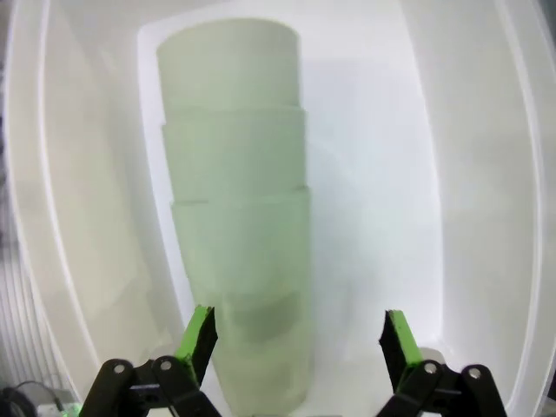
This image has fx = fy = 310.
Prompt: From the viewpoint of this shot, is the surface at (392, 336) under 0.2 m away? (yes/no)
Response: Yes

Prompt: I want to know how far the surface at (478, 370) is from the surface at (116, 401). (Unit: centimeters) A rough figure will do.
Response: The distance is about 12 cm.

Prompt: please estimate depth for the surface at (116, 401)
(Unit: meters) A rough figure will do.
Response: Close to 0.07 m.

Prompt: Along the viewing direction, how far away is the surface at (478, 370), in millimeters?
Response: I'd estimate 82 mm.

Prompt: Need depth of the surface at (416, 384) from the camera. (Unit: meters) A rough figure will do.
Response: About 0.08 m.

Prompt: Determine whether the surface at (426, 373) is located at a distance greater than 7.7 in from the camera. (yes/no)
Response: No

